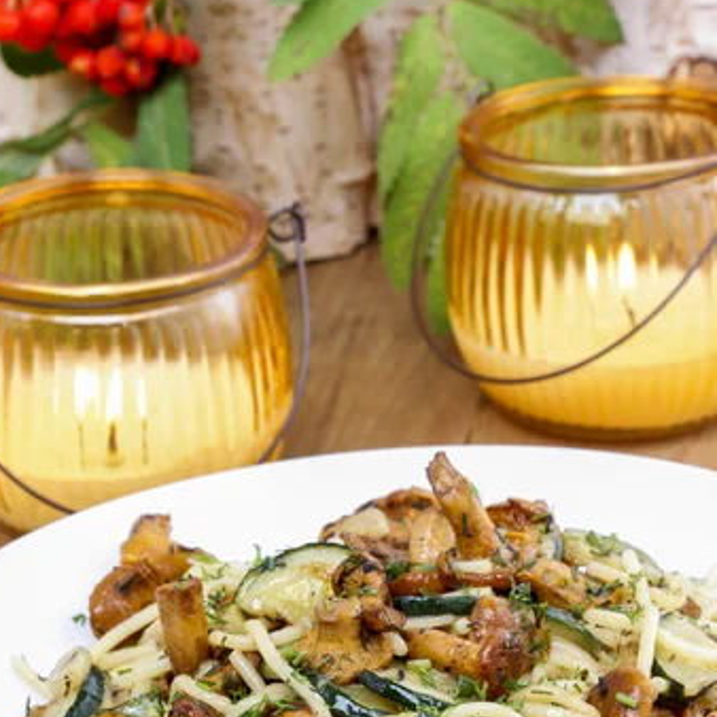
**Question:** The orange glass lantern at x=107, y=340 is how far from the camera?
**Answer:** 777 millimeters

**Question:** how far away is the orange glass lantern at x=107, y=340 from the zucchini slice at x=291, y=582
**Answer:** 125 millimeters

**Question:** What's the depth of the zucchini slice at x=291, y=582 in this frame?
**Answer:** 676 millimeters

